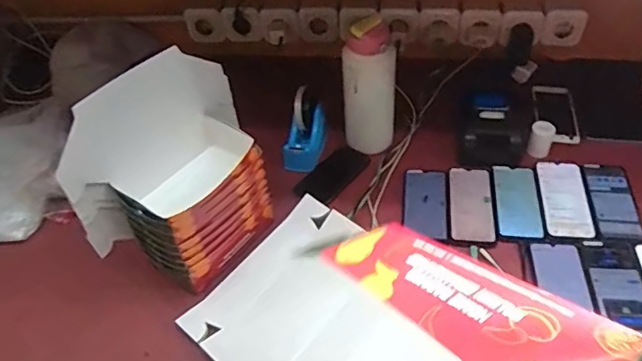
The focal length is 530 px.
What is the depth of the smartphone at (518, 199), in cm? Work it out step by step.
Edge pixels: (514, 168), (522, 240)
Real size across the line of sight: about 12.1 cm
Size in the image = sqrt((522 - 514)^2 + (240 - 168)^2) = 72 px
Distance from the camera = focal length * real size / size in the image = 530 * 12.1 / 72 = 89.1 cm
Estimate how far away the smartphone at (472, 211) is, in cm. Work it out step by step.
Edge pixels: (471, 170), (473, 243)
Real size across the line of sight: about 12.4 cm
Size in the image = sqrt((473 - 471)^2 + (243 - 170)^2) = 73 px
Distance from the camera = focal length * real size / size in the image = 530 * 12.4 / 73 = 90.0 cm
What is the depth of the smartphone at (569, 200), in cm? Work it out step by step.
Edge pixels: (558, 163), (573, 238)
Real size across the line of sight: about 12.9 cm
Size in the image = sqrt((573 - 558)^2 + (238 - 163)^2) = 76 px
Distance from the camera = focal length * real size / size in the image = 530 * 12.9 / 76 = 90.0 cm
